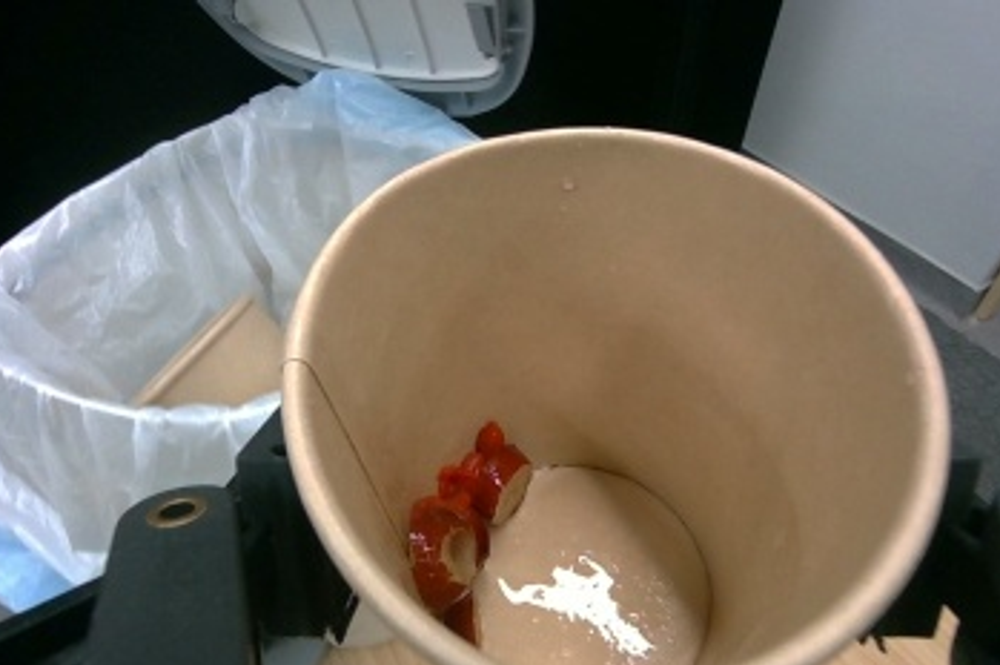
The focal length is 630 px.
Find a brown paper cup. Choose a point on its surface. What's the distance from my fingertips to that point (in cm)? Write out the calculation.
Where the fingertips would meet: at (571, 380), depth ≈ 11.2 cm
Brown paper cup: at (588, 285), depth ≈ 12.0 cm
Forward = object depth − fingertip depth = 12.0 − 11.2 = 0.8 cm
Right of the fingertips ≈ 0.4 cm
Down from the fingertips ≈ -1.8 cm
Distance = √(forward² + right² + down²) = √(0.8² + 0.4² + (-1.8)²) = 2.0 cm
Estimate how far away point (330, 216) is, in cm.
35.4
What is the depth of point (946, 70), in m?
1.240
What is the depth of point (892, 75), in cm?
133.8
